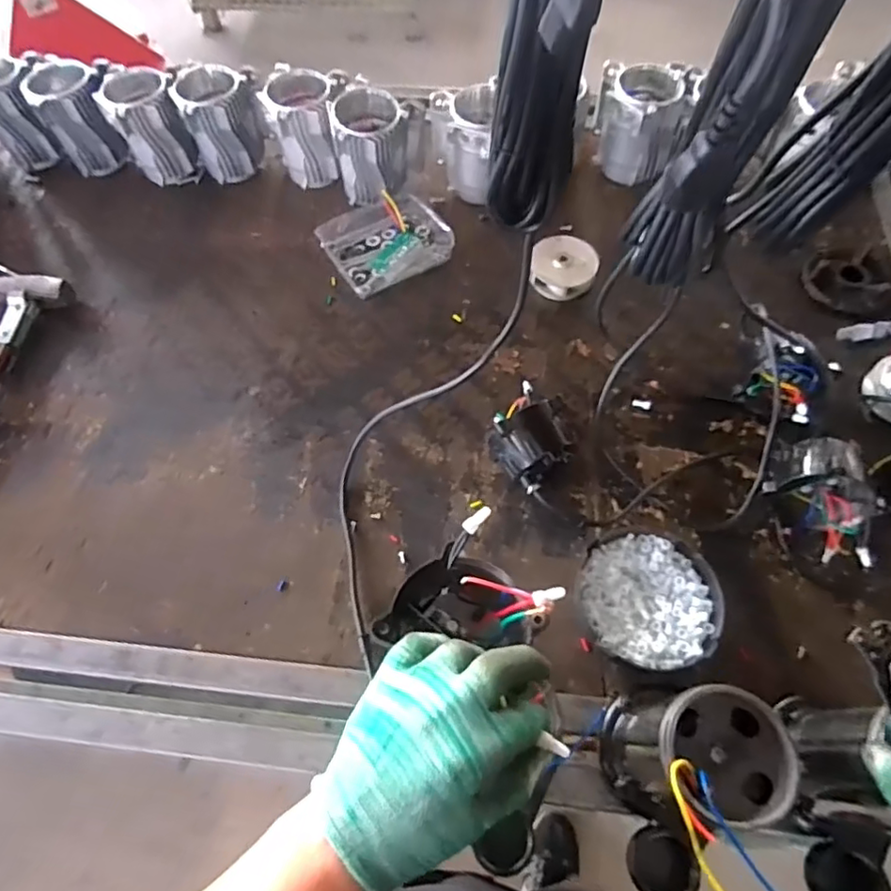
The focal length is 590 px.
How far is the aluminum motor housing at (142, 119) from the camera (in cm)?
94.6
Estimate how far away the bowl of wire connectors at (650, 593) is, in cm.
62.8
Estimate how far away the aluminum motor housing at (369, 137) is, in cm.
90.4
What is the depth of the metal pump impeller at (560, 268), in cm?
85.3
